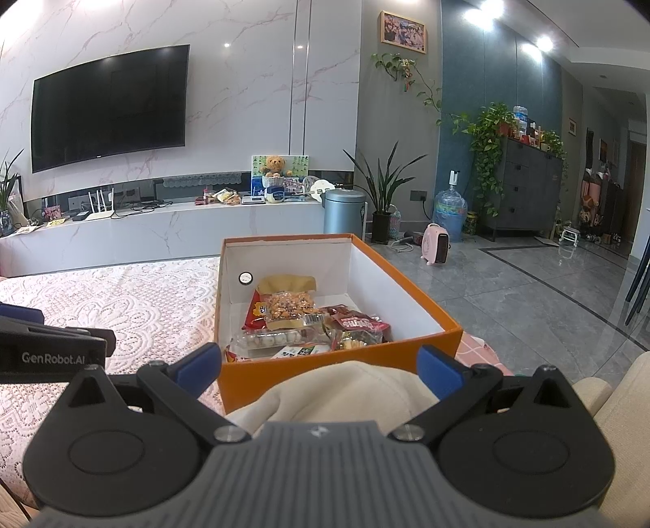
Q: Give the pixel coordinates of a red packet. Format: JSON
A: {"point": [360, 323]}
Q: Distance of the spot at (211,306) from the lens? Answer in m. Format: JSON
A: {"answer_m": 0.48}
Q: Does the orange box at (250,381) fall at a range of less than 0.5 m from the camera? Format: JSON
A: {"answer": true}
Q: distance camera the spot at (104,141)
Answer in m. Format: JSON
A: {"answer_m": 1.44}
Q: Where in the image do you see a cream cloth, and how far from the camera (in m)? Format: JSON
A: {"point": [345, 390], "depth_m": 0.15}
